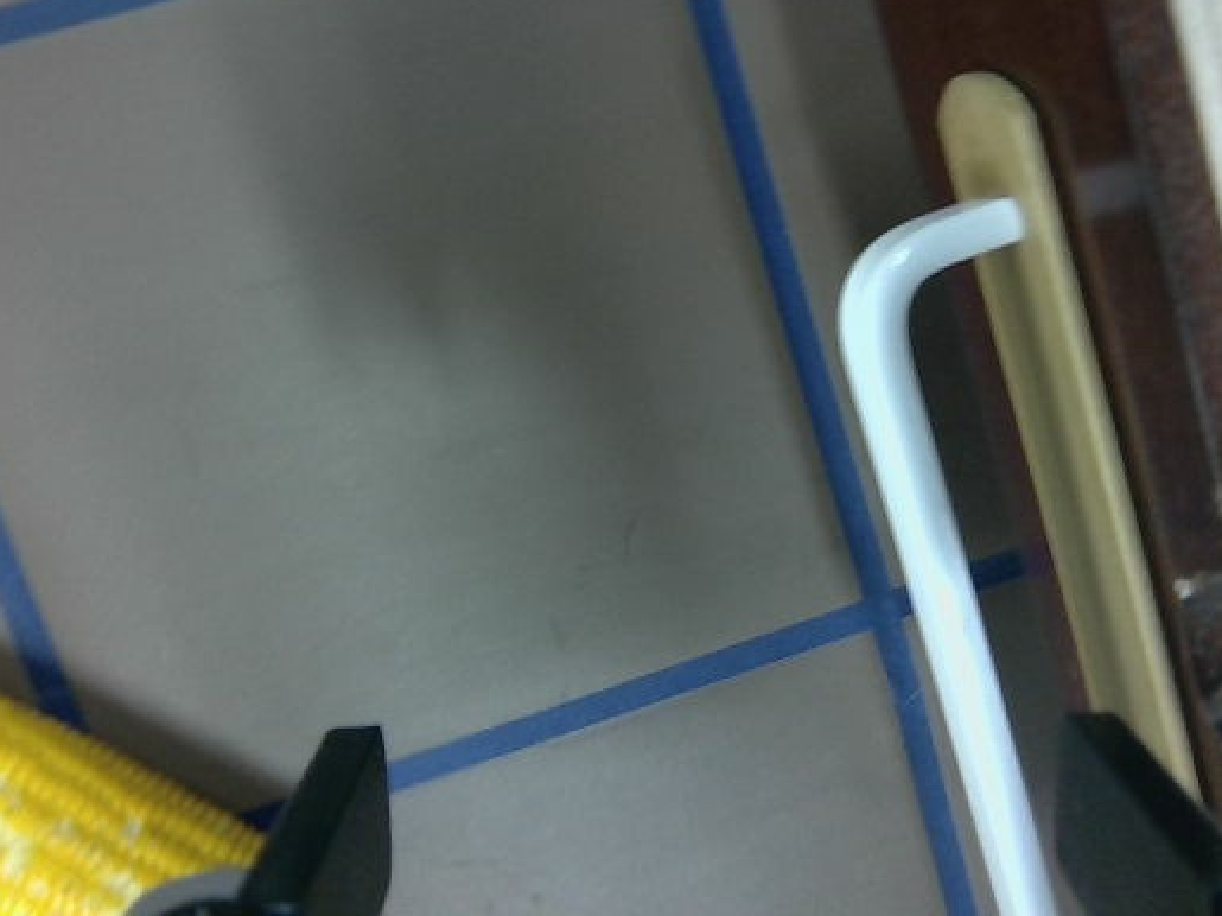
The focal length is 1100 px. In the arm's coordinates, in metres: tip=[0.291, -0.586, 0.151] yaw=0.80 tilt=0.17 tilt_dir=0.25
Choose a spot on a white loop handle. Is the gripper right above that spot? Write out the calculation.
White loop handle: pixel (945, 238)
Where the gripper would land: (589, 438)
Error right in the picture ≈ 0.060 m
Error up in the picture ≈ 0.066 m
Picture right, in the arm's axes = (cos(yaw), sin(yaw)) = (cos(0.80), sin(0.80)) = (0.697, 0.717)
Picture up, in the arm's axes = (-sin(yaw), cos(yaw)) = (-0.717, 0.697)
Move = error right × picture right + error up × picture up = 0.060 × (0.697, 0.717) + 0.066 × (-0.717, 0.697) = (-0.006, 0.089) m
New position = tip + move = (0.291, -0.586) + (-0.006, 0.089) = (0.285, -0.497) m
Distance to move = √((-0.006)² + 0.089²) = 0.089 m
Lined up (within 0.02 m)? 0.089 ≥ 0.02, so no
